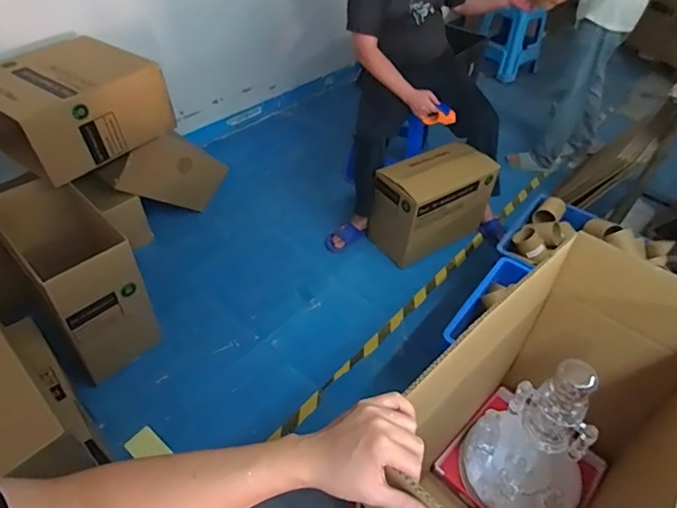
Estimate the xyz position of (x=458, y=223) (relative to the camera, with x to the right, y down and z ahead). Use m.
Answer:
(0.500, -0.129, 1.885)

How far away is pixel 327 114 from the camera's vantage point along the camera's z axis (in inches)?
104.80

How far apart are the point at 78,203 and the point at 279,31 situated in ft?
4.728

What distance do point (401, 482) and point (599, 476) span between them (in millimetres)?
627

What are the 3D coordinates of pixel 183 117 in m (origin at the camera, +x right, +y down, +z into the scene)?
(-0.783, -0.694, 2.298)

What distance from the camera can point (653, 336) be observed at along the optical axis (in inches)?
27.10

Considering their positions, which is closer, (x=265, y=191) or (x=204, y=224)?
(x=204, y=224)

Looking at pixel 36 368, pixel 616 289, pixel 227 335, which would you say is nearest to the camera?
pixel 616 289

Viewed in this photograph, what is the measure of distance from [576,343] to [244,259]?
1374 mm

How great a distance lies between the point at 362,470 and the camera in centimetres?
41.8

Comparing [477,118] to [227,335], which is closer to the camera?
[227,335]

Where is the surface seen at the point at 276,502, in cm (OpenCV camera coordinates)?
(-8.5, 34.1, 63.2)

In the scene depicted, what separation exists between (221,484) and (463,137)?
1838 mm

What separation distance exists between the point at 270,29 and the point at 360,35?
2.740ft

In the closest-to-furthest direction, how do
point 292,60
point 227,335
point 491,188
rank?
point 227,335, point 491,188, point 292,60

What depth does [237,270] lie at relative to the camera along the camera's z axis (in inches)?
72.86

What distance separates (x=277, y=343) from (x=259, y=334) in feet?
0.264

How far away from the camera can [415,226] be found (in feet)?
5.673

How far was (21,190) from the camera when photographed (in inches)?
56.59

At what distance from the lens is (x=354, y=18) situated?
1.755 meters

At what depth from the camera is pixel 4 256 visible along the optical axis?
146.9 cm

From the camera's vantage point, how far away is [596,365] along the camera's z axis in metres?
0.777

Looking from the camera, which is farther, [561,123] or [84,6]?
[561,123]
